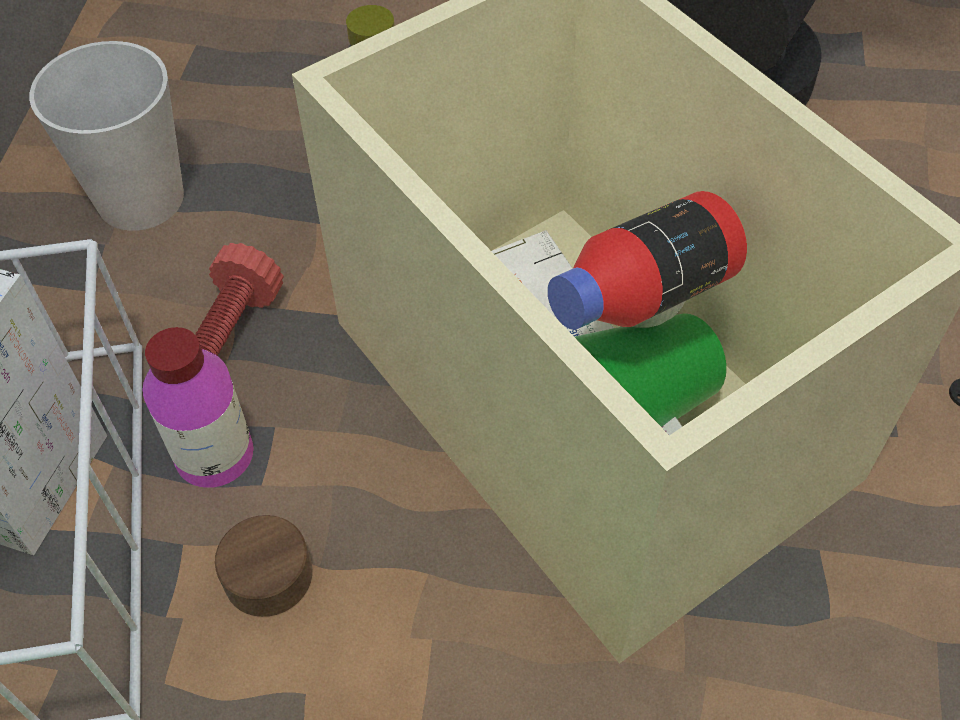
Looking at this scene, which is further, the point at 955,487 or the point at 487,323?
the point at 955,487

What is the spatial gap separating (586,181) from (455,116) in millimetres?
135

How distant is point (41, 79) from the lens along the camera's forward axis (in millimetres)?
772

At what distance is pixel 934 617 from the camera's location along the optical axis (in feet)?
2.153

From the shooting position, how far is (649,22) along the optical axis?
63.9 centimetres

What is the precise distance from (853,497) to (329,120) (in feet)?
1.277

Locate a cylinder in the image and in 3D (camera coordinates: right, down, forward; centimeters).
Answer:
(264, 565), at (-12.3, 11.8, 65.0)

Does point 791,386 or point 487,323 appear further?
point 487,323

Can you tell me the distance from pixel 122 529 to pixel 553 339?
30.4 centimetres

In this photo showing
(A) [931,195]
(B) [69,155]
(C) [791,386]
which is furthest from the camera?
(A) [931,195]

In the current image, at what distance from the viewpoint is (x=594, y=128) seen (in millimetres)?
745

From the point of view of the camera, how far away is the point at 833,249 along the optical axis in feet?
1.983

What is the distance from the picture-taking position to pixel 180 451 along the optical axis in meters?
0.678

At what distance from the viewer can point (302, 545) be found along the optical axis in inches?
25.87

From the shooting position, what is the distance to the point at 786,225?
628mm

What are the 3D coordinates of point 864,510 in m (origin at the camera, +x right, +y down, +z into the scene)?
(0.236, 0.092, 0.696)

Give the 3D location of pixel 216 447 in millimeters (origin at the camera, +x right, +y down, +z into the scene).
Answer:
(-157, 52, 678)

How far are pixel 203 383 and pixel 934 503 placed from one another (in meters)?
0.446
